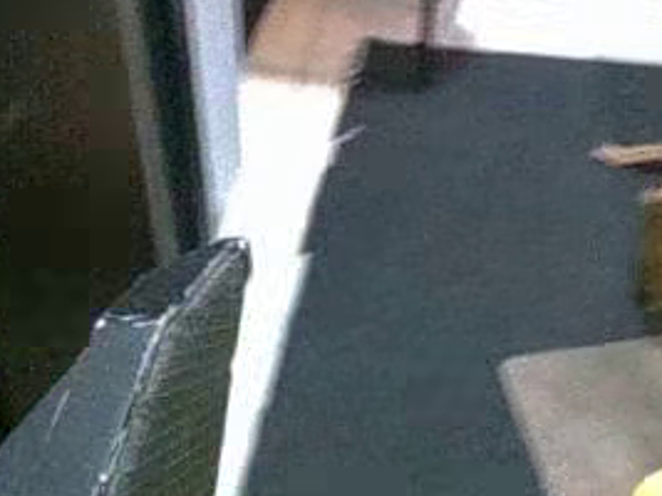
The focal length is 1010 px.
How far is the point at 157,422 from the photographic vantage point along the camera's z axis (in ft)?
0.277

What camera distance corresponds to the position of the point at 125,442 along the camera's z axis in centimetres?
8.0

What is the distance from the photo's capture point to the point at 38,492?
0.249 feet

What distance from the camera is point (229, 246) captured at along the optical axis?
10.8cm

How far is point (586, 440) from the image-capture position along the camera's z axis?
1.176 metres

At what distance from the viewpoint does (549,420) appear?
1.199m
